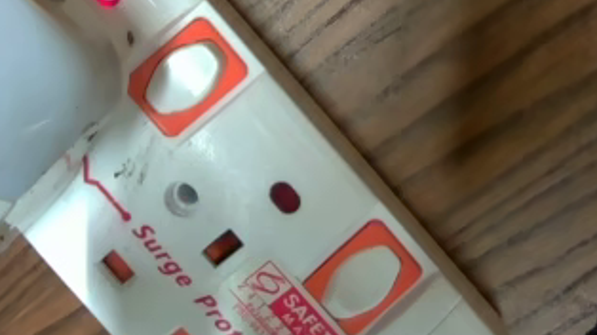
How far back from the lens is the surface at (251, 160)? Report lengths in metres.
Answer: 0.124 metres
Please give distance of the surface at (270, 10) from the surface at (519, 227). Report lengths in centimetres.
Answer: 7.5 centimetres
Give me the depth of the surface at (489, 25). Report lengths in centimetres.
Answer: 13.3 centimetres
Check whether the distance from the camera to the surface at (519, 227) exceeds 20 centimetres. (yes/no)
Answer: no
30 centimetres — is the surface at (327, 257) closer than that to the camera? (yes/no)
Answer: yes
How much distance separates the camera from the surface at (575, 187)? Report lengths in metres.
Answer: 0.139 metres
